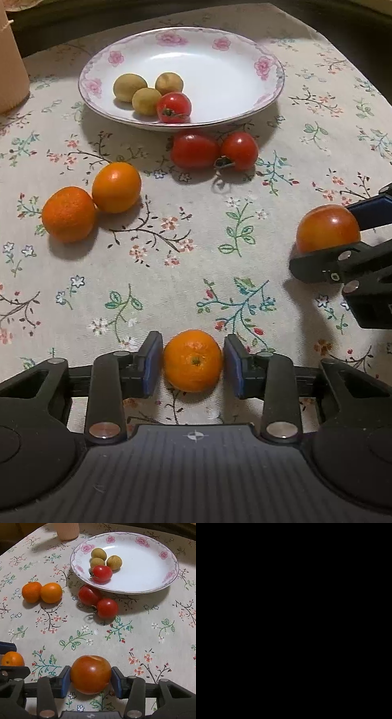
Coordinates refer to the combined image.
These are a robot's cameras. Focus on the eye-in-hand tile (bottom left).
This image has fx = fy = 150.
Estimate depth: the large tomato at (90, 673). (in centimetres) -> Close to 11.6 centimetres.
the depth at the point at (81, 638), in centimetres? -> Around 19.3 centimetres.
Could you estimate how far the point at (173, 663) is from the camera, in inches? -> The point at (173, 663) sits about 6.4 inches away.
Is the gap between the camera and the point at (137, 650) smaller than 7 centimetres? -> No
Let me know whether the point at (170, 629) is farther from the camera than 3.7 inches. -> Yes
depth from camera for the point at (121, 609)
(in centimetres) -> About 21.2 centimetres from the camera.
